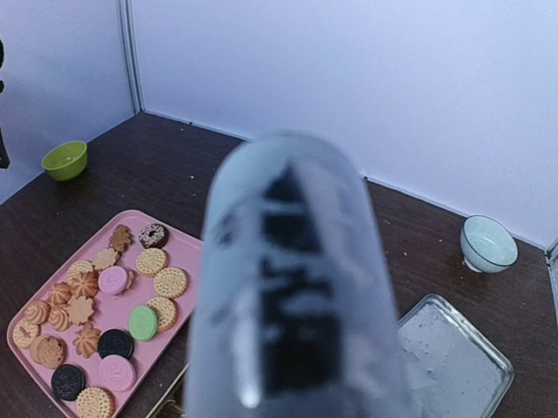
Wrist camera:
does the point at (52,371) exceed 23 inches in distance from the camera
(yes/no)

no

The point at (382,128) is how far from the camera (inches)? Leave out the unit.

21.2

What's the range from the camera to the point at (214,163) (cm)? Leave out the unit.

59.7

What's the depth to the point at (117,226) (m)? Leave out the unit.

0.432

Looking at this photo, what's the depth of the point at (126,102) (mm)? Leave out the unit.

770

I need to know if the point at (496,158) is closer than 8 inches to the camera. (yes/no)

no

